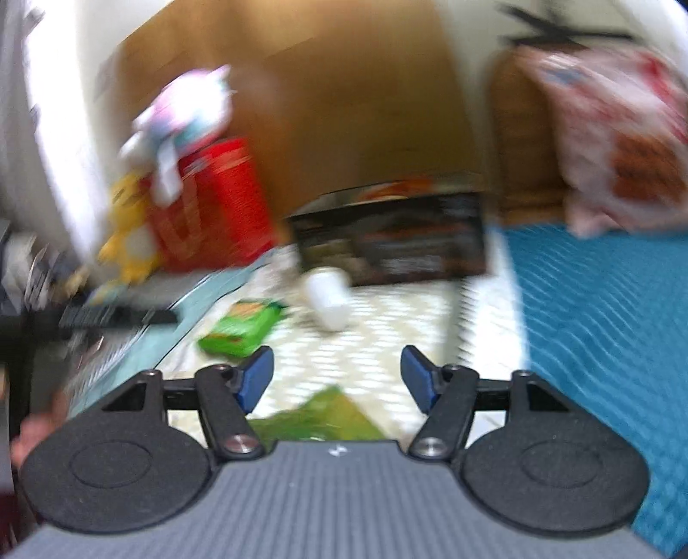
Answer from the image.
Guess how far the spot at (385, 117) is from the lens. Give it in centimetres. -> roughly 40.5 cm
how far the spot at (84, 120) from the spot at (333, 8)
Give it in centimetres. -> roughly 76.9 cm
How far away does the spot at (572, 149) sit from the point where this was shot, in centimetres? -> roughly 27.1 cm
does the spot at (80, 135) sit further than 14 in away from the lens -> yes
